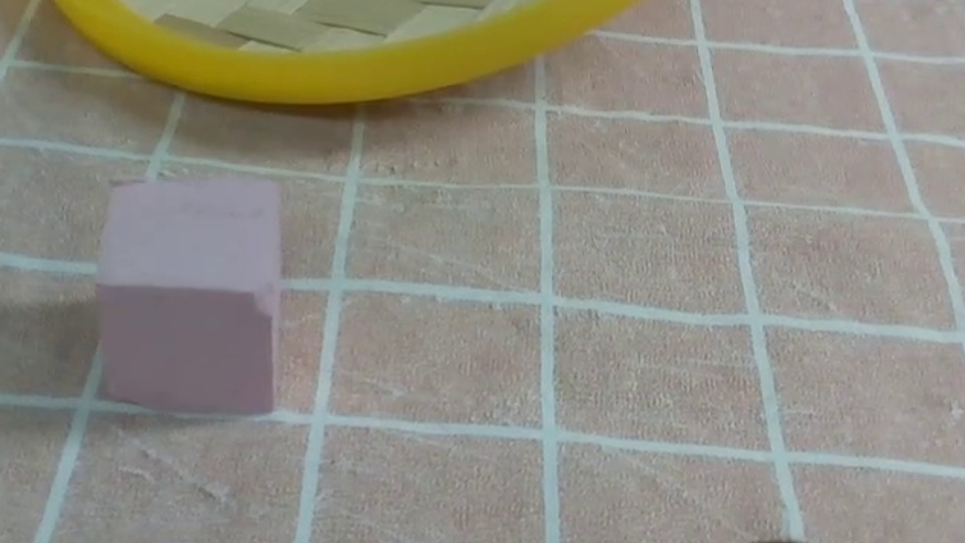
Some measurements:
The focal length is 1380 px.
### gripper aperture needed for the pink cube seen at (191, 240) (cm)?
About 3.5 centimetres across.

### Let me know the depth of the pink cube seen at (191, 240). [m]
Roughly 0.273 metres from the viewpoint.

